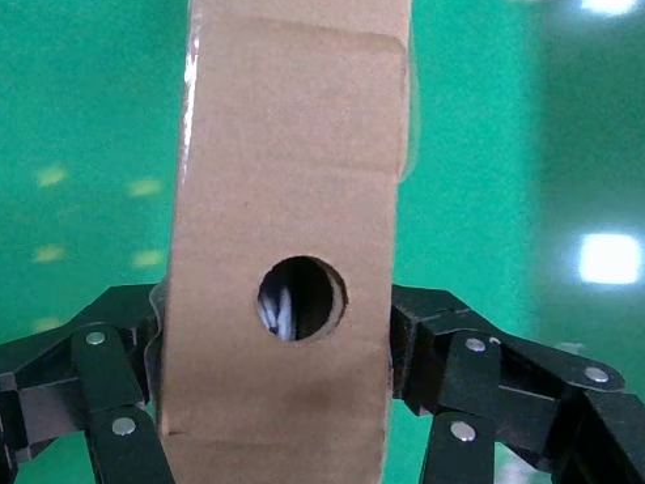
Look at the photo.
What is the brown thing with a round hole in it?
A cardboard box
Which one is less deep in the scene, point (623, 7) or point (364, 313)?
point (364, 313)
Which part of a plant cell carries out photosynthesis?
The chloroplast
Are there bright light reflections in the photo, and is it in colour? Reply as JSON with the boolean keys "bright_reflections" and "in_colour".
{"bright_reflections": true, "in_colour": true}
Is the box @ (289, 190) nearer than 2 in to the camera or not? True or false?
False.
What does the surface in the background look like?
A shiny green surface
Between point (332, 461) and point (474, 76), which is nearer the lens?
point (332, 461)
